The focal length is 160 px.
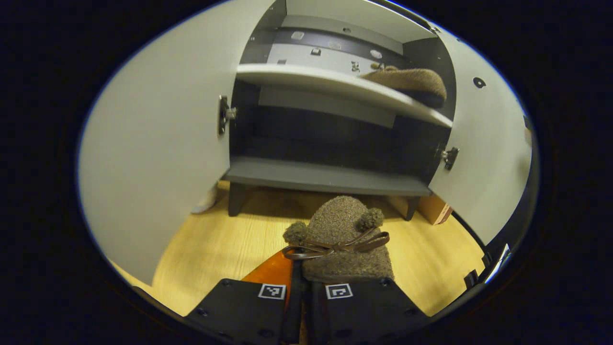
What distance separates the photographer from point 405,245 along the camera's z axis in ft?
0.911

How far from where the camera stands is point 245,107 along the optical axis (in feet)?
1.050

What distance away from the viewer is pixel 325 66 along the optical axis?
0.416 m

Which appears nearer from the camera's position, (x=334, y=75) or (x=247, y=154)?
(x=334, y=75)

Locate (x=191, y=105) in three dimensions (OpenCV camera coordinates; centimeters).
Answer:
(-11.6, -8.1, 11.0)

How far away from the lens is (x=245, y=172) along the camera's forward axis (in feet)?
0.860

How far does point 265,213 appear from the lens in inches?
13.11

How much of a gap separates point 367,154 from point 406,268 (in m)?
0.389

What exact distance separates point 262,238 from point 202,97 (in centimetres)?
28.5

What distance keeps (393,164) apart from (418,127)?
0.549ft

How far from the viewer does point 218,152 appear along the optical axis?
8.17 inches

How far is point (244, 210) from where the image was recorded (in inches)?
13.00

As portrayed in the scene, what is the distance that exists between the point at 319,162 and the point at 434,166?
12.55 inches

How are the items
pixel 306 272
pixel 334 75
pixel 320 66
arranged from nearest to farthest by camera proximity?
1. pixel 306 272
2. pixel 334 75
3. pixel 320 66

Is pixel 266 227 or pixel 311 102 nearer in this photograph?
pixel 266 227

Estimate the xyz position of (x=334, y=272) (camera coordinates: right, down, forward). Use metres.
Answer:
(0.021, 0.074, 0.082)

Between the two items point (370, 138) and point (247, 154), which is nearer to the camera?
point (247, 154)

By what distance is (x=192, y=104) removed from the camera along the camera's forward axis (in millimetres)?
111

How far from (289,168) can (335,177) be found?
91mm

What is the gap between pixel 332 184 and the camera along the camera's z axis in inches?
10.68

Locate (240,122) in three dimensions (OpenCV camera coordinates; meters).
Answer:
(-0.148, -0.139, 0.315)

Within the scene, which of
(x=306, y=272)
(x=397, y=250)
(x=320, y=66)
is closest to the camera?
(x=306, y=272)

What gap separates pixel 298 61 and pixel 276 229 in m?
0.597
